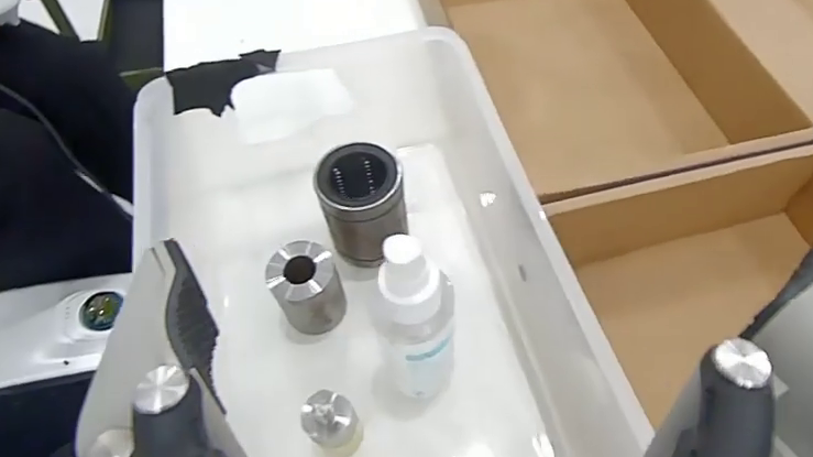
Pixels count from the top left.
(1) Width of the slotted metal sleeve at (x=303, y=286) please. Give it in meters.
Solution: 0.03
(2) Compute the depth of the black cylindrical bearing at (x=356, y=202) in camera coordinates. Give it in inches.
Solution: 12
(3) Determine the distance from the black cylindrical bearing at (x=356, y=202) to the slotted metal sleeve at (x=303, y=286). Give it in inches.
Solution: 2
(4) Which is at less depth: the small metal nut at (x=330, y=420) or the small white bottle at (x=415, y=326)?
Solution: small white bottle
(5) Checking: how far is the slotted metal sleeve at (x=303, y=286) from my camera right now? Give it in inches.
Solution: 11
